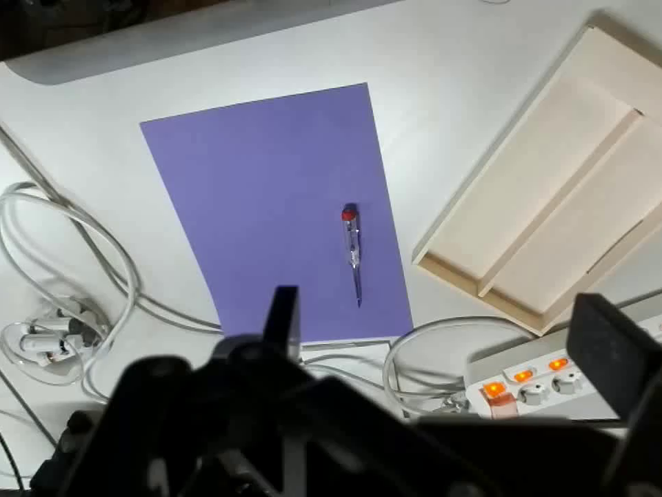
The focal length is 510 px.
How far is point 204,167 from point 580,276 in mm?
448

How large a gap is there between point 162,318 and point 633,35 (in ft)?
2.114

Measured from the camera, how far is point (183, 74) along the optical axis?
0.531 meters

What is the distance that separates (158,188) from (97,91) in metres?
0.122

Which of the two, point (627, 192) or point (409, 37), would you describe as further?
point (627, 192)

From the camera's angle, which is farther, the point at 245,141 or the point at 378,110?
the point at 245,141

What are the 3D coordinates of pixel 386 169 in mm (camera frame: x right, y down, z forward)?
(60, -85, 547)

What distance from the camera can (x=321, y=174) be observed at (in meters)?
0.564

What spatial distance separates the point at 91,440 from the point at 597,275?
1.883ft

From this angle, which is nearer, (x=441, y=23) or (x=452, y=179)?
(x=441, y=23)

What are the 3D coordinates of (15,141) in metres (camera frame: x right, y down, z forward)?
(-0.373, -0.127, 0.610)

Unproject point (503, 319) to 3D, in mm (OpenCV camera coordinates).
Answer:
(216, 88, 626)

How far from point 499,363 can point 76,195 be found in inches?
22.27

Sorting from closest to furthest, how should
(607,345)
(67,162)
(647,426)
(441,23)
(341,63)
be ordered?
1. (647,426)
2. (607,345)
3. (441,23)
4. (341,63)
5. (67,162)

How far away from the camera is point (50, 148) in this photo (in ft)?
1.993

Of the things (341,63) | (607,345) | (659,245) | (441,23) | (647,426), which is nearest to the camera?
(647,426)

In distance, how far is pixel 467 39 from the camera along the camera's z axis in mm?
467

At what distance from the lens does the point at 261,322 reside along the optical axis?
69.4 cm

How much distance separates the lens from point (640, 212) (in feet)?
1.714

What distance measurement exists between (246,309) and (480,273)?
12.21 inches

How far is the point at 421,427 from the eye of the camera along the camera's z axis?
96 mm

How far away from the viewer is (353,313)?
65.9cm

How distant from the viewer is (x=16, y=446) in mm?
966
